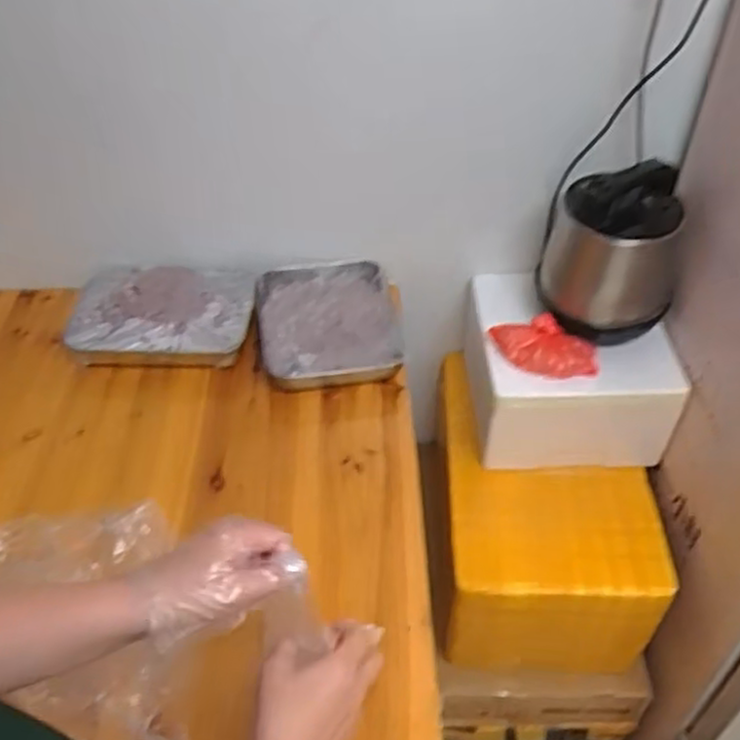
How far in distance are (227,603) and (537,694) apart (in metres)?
0.80

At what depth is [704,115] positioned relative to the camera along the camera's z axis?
1.01 meters

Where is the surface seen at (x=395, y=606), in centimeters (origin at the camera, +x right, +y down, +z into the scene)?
(2.8, 25.5, 78.9)

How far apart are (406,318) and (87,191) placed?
571 mm

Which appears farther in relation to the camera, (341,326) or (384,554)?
(341,326)

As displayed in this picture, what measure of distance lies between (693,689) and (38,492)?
98.4 cm

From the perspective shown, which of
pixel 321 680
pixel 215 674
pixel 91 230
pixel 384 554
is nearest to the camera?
pixel 321 680

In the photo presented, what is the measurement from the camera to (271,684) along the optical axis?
536mm

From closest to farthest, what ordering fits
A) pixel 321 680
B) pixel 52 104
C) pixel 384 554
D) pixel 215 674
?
pixel 321 680 → pixel 215 674 → pixel 384 554 → pixel 52 104

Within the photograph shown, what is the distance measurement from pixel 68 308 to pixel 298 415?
43.9 centimetres

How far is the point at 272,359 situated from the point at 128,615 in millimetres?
561

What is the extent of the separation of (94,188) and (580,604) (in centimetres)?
96.8

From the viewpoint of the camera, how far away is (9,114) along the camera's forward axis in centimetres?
109.3

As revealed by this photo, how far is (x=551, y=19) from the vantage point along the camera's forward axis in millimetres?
960

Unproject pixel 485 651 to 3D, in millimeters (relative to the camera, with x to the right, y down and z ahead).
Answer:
(173, 423, 1095)

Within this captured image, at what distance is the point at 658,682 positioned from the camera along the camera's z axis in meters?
1.13

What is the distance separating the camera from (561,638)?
107.0cm

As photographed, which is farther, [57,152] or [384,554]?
[57,152]

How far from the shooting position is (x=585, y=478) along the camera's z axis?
3.721 feet

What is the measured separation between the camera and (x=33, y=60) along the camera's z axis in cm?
103.8

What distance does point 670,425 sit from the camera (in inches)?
42.43

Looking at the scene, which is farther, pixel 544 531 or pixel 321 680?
pixel 544 531

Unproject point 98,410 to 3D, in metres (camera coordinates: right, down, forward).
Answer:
(-0.369, 0.055, 1.000)
